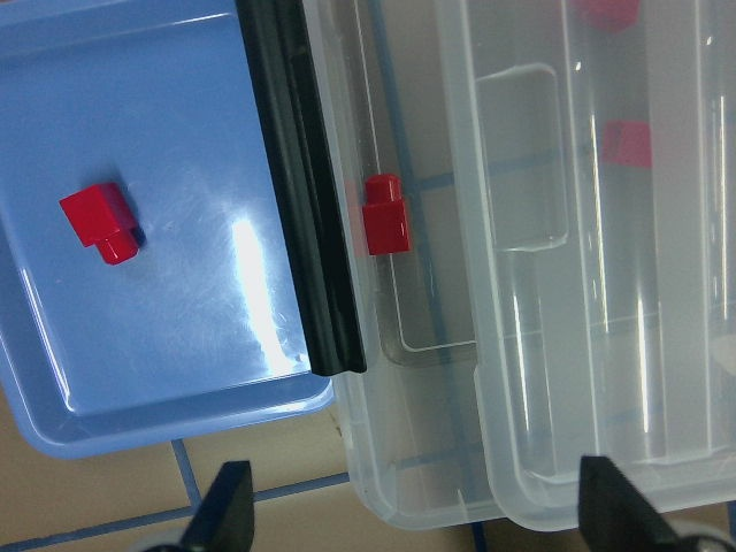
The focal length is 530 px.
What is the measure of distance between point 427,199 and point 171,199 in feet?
0.66

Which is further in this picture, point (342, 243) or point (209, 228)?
point (209, 228)

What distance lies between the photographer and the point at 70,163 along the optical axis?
405 mm

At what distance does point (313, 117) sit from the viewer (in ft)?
0.76

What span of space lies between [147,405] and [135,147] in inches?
8.29

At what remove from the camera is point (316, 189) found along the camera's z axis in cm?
23.8

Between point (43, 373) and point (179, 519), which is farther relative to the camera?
point (179, 519)

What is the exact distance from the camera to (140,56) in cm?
39.0

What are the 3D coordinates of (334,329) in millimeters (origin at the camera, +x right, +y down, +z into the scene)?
(-18, 24, 253)

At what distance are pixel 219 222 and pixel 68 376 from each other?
182mm

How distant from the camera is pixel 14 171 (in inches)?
15.92

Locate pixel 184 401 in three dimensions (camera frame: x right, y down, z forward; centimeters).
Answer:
(-15.6, 10.3, 44.5)

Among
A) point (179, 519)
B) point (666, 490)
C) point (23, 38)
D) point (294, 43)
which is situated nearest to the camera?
point (294, 43)

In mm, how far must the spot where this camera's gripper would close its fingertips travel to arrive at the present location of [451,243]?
291

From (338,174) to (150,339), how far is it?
0.26m

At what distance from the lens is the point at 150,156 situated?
0.41m

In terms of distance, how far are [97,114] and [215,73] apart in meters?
0.09

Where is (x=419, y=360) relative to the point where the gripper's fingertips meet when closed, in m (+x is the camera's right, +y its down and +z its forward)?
(0.028, 0.012, 0.292)

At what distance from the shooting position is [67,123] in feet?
1.31

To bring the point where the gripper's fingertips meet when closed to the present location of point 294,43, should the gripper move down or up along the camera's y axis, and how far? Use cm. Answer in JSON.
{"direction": "up", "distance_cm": 15.6}

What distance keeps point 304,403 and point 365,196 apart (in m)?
0.17

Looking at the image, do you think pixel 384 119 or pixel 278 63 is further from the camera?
pixel 384 119

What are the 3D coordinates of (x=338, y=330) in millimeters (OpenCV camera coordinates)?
(-15, 25, 253)

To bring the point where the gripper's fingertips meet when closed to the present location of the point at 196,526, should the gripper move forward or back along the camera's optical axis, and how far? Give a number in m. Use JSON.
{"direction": "back", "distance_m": 0.047}

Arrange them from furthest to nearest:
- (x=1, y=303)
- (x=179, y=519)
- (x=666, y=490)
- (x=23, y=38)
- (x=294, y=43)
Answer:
(x=179, y=519)
(x=1, y=303)
(x=23, y=38)
(x=666, y=490)
(x=294, y=43)

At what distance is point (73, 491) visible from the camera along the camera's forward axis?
46.5 centimetres

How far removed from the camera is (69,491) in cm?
46.5
